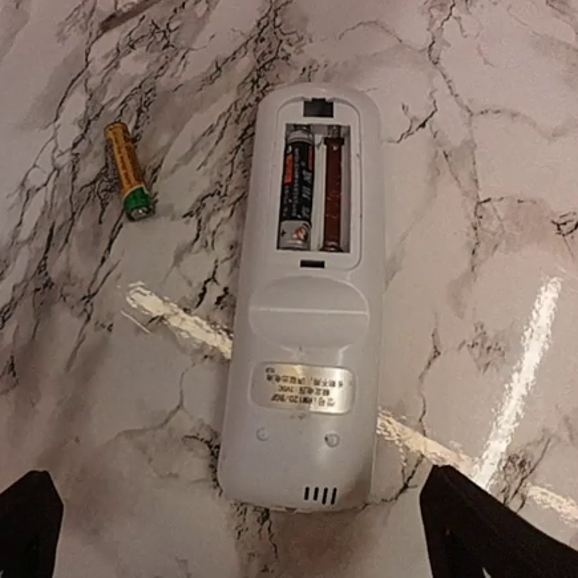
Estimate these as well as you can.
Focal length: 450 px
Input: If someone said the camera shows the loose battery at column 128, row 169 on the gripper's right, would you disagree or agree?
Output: disagree
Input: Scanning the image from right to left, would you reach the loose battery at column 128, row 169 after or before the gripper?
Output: after
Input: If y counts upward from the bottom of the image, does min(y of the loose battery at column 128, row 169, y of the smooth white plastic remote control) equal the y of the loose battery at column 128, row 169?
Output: no
